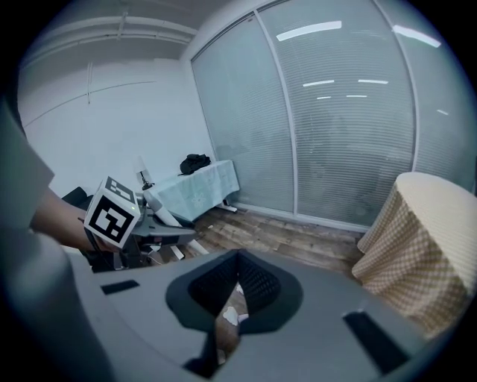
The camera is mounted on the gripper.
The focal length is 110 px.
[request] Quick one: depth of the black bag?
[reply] 128.4cm or so.
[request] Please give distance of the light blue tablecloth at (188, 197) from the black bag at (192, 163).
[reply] About 48.6cm apart.
